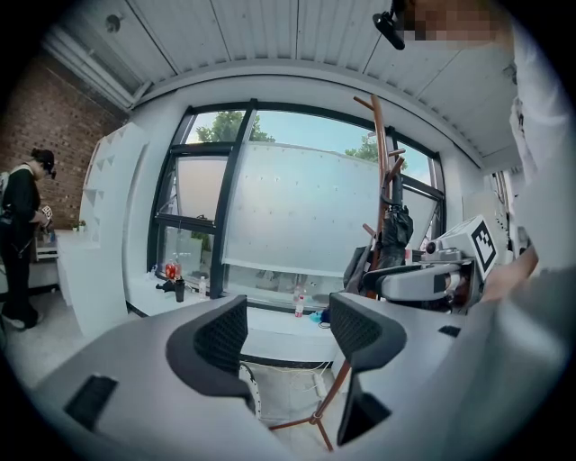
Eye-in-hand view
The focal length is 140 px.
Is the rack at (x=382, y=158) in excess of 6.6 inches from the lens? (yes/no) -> Yes.
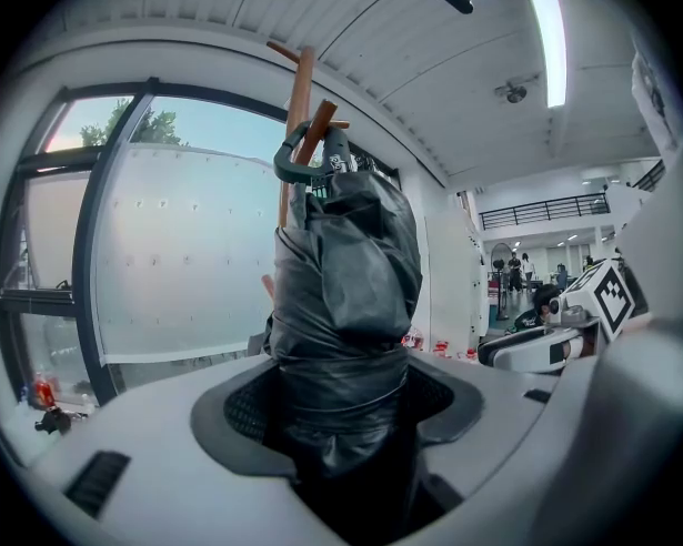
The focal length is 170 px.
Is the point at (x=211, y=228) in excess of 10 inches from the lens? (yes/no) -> Yes.
